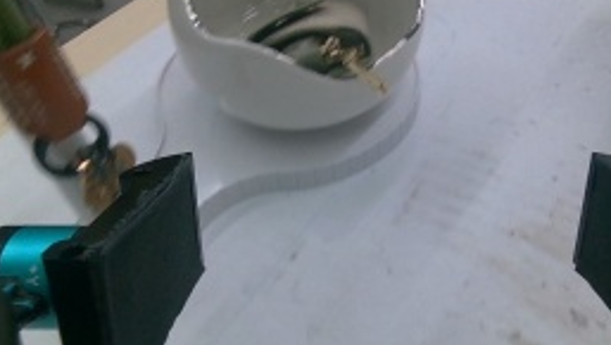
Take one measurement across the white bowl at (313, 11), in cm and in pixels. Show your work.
Physical size ≈ 12.8 cm
Edges: (169, 11), (421, 11)
Size in pixels = 421 - 169 = 252 px
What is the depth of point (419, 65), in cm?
35.6
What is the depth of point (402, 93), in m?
0.319
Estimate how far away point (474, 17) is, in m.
0.392
